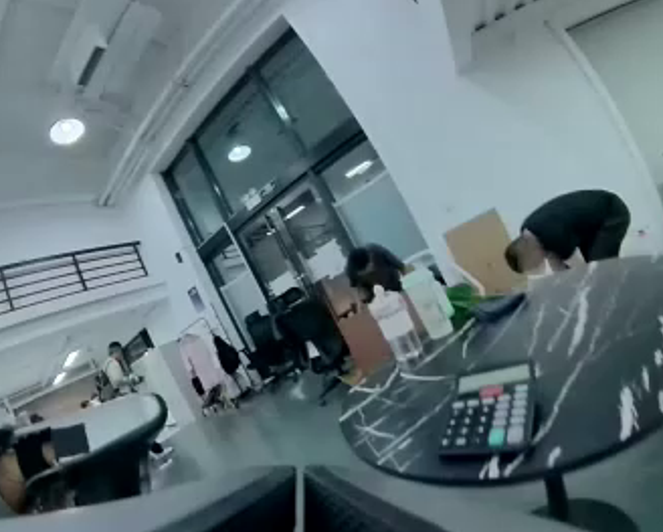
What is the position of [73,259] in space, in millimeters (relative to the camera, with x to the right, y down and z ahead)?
(-4245, -252, 4083)

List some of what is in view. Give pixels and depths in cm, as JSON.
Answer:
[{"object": "calculator", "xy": [490, 411], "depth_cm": 34.0}]

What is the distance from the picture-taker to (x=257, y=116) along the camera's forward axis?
176.49 inches

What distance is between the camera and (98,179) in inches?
190.09

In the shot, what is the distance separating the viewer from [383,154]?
3.492m

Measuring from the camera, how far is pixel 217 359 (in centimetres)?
432.6

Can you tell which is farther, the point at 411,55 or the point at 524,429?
the point at 411,55

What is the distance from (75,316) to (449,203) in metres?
5.455

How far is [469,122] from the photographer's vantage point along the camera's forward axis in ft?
9.883

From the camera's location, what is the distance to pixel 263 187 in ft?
14.829

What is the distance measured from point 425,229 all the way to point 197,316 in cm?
387.1

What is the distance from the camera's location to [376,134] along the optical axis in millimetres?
3475

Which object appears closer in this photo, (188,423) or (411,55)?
(411,55)

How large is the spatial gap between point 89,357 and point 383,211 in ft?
18.311

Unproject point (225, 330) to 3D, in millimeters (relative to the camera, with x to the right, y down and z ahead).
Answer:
(-1744, 1044, 4740)

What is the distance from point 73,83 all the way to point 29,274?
9.372 ft

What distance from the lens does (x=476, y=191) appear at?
3.108 m

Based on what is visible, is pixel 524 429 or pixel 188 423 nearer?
pixel 524 429
